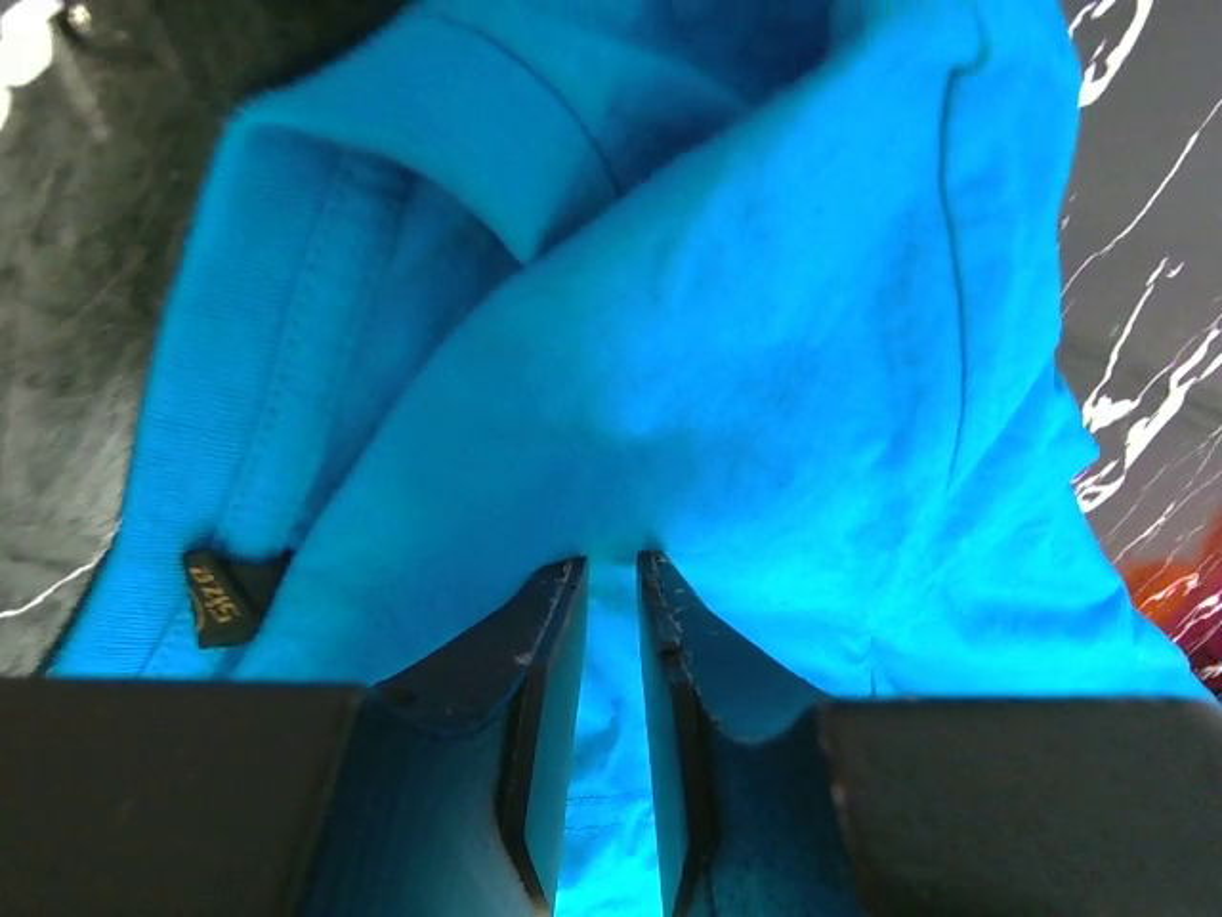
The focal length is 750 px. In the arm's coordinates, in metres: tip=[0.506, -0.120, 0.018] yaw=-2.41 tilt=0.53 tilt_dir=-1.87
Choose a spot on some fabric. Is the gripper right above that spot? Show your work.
Fabric: at (558, 277)
Spot straight below the gripper: (604, 562)
Error right in the picture ≈ -0.008 m
Error up in the picture ≈ 0.060 m
Picture right, in the arm's axes = (cos(yaw), sin(yaw)) = (cos(-2.41), sin(-2.41)) = (-0.744, -0.668)
Picture up, in the arm's axes = (-sin(yaw), cos(yaw)) = (0.668, -0.744)
Move = error right · picture right + error up · picture up = -0.008 · (-0.744, -0.668) + 0.060 · (0.668, -0.744) = (0.046, -0.039) m
New position = tip + move = (0.506, -0.120) + (0.046, -0.039) = (0.552, -0.159) m
Length of the move = √(0.046² + (-0.039)²) = 0.060 m
Lined up (within 0.02 m)? 0.060 ≥ 0.02, so no
